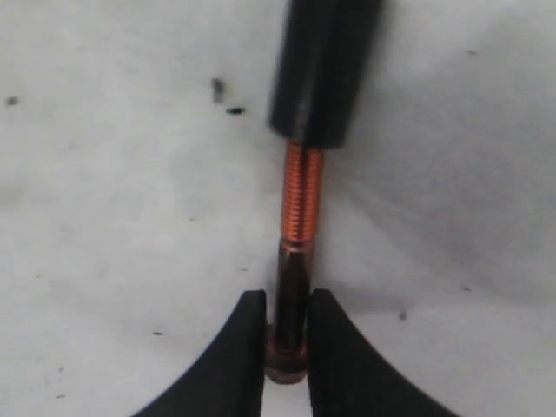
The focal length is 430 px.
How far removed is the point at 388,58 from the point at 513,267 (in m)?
0.070

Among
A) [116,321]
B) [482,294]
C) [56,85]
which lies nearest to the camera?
[56,85]

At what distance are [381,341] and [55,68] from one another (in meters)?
0.124

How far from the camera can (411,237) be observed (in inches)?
4.66

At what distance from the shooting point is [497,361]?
0.140 m

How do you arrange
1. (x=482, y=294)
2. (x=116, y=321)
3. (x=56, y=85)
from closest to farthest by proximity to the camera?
1. (x=56, y=85)
2. (x=482, y=294)
3. (x=116, y=321)

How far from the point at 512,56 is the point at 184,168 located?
8.2 centimetres

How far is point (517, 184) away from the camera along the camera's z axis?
0.107m

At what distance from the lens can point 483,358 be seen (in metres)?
0.140

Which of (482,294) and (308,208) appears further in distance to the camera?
(482,294)

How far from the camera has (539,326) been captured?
130 millimetres

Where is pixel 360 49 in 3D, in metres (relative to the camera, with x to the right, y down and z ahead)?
(0.015, -0.027, 0.081)

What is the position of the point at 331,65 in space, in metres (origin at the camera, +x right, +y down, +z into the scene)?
(0.010, -0.024, 0.084)

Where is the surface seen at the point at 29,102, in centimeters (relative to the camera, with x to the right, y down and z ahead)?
(-6.3, -2.2, 10.7)

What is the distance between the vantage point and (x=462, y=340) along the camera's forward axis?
13.7cm

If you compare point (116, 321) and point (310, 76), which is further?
point (116, 321)

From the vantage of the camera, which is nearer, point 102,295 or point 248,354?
point 248,354

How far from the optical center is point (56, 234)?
0.426ft

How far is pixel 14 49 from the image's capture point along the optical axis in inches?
3.96

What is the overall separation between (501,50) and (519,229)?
0.049 meters

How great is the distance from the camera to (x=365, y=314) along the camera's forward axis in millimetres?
135

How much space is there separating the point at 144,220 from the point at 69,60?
1.84 inches

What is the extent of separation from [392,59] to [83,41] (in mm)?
70
